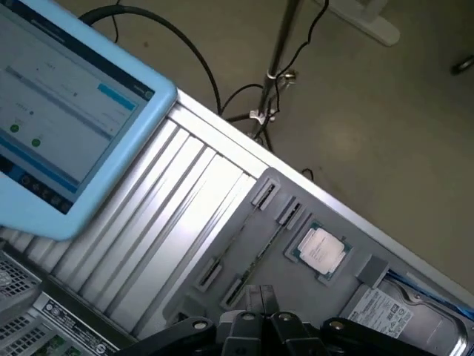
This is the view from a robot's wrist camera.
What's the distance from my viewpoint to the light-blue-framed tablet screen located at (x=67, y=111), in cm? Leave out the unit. 31.7
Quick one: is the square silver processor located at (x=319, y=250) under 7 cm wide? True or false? true
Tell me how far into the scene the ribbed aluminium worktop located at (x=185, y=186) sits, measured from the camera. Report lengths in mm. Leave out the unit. 351
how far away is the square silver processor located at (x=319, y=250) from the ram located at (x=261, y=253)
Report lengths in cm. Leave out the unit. 6.5
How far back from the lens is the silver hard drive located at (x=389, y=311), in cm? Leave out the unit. 26.7
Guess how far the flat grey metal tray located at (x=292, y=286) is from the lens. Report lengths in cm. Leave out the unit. 33.8
